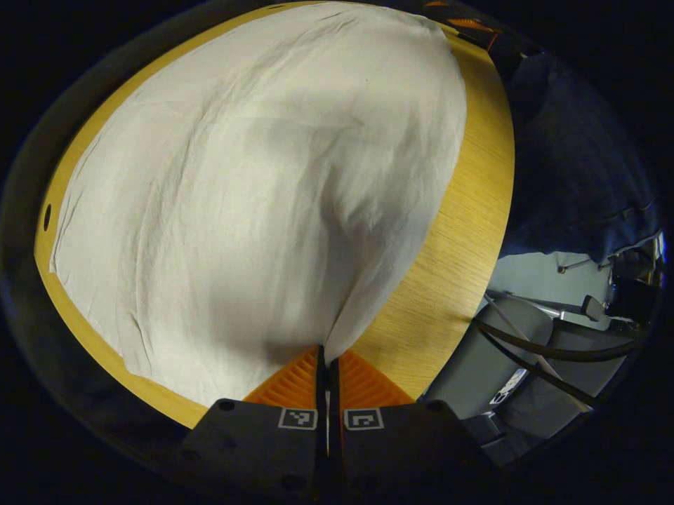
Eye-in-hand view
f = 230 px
Q1. Next, the distance between the trousers at [260, 182] and the grey chair at [481, 367]. Tell me briefly.
A1. It's about 64.8 cm.

Q2. Please compare the table at [471, 210] and pixel [291, 372] and say which is nearer to the camera. Tell me briefly.
A2. Pixel [291, 372].

Q3. Compare the depth of the grey chair at [481, 367] and pixel [479, 257]; which is closer to the camera? Tell me briefly.
A3. Looks like pixel [479, 257].

Q4. What's the distance to the trousers at [260, 182] from the camera position? Tell me briefly.
A4. Somewhere near 12.0 cm.

Q5. Depth to pixel [433, 265], please. Tell me briefly.
A5. I'd estimate 13.1 cm.

Q6. Tell me the distance from the camera to pixel [264, 231]. Tell me briefly.
A6. It's 11.9 cm away.

